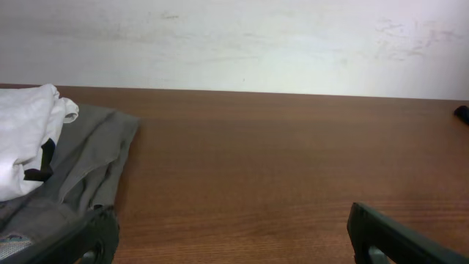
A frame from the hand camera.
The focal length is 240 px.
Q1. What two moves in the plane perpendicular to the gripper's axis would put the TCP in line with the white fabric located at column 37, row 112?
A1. Left 9.8 in, down 1.4 in.

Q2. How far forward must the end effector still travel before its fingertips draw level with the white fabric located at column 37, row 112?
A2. Approx. 8.1 in.

